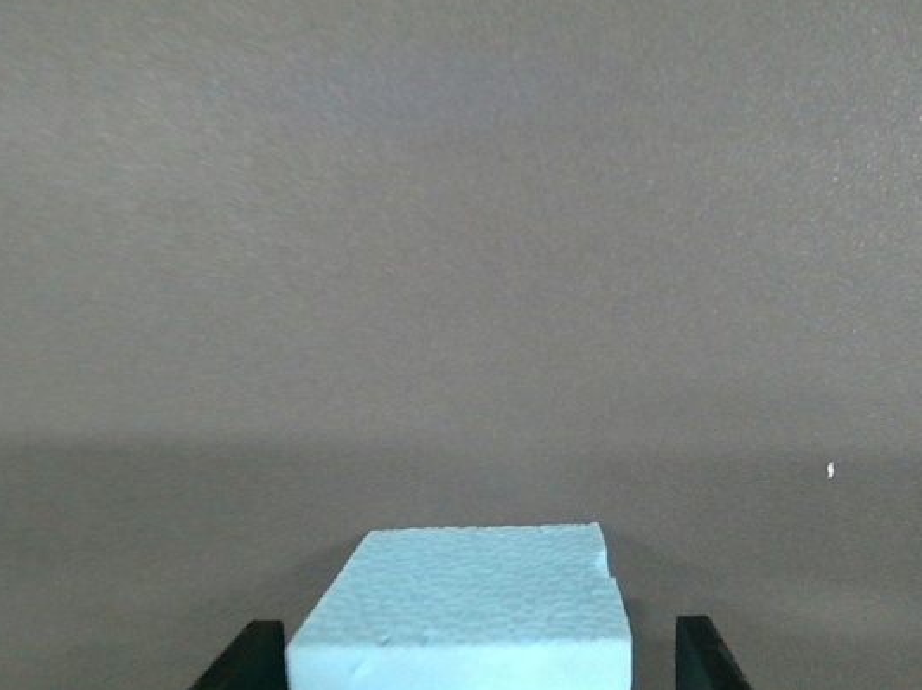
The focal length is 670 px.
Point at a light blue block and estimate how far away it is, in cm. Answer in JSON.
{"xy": [461, 661], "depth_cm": 11.1}
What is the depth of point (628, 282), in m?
0.16
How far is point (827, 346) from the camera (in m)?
0.16
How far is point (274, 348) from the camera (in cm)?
16.4
